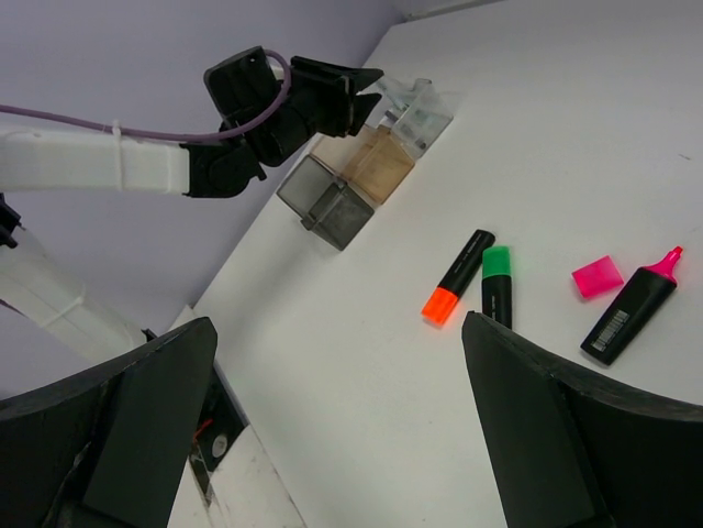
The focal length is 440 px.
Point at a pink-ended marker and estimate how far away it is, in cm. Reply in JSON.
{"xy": [650, 286], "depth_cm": 30.0}
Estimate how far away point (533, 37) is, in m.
0.544
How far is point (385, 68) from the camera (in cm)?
79.4
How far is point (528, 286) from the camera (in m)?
0.381
